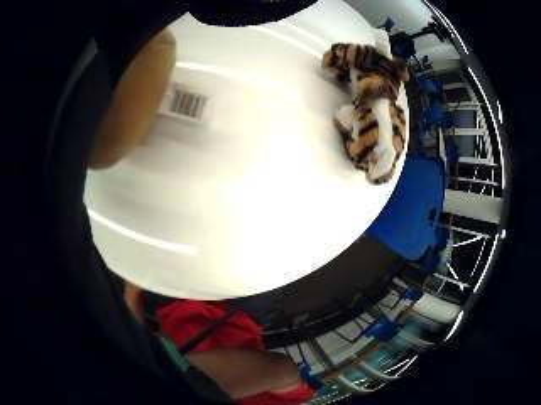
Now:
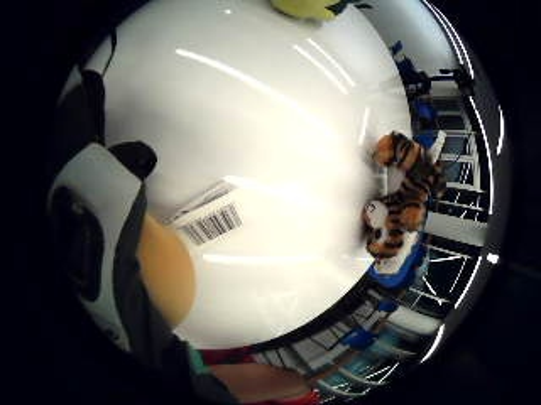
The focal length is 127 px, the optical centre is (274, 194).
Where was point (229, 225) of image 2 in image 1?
[194, 107]
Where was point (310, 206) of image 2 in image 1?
[258, 98]
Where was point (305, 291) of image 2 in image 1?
[279, 199]
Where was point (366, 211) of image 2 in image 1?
[335, 117]
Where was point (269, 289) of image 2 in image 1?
[230, 176]
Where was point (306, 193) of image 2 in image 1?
[252, 89]
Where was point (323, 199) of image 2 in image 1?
[272, 95]
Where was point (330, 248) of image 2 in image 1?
[297, 146]
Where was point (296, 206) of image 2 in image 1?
[244, 97]
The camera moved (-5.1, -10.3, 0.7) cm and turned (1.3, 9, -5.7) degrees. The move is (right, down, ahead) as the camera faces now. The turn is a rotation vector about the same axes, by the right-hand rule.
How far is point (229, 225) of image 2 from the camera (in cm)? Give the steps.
Same point in image 1: (194, 107)
Lens distortion: too large to triangulate
Depth ≈ 7.1 cm
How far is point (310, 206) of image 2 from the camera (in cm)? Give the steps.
Same point in image 1: (258, 98)
Lens distortion: too large to triangulate
Depth ≈ 9.7 cm
